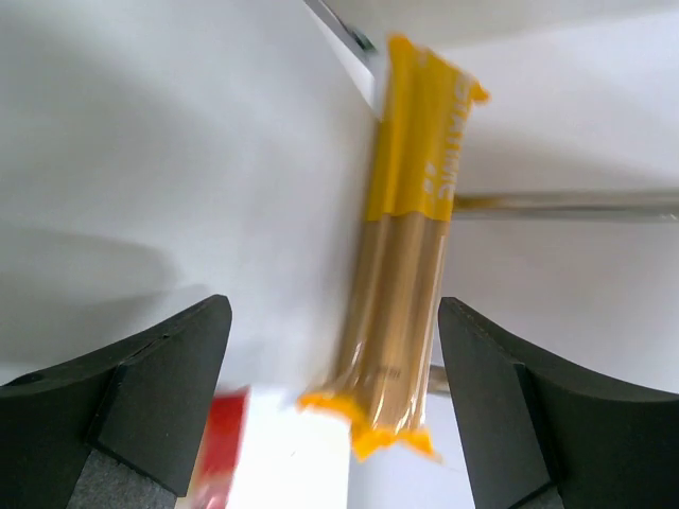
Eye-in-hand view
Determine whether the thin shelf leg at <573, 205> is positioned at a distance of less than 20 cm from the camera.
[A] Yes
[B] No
B
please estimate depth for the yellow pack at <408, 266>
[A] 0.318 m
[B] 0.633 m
A
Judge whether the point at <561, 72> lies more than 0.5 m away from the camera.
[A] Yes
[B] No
B
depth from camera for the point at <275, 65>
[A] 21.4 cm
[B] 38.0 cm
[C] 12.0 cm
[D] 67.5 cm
A
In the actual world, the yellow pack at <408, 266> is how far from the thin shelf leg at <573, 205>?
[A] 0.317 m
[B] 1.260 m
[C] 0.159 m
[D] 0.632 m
C
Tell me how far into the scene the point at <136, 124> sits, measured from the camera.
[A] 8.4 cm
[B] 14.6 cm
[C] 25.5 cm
B
